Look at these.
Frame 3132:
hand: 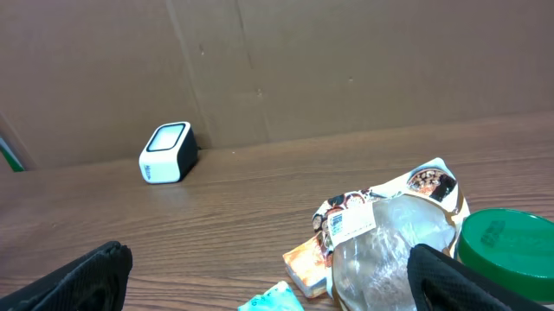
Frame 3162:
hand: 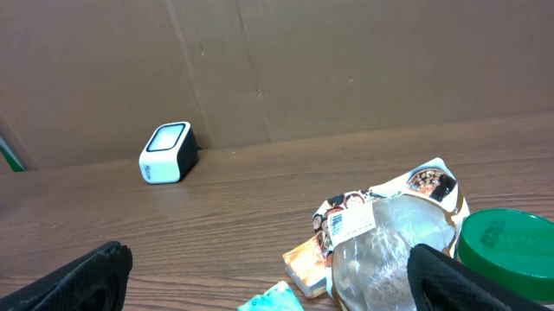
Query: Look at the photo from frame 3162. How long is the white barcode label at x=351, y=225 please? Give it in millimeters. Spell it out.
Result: forty-seven millimetres
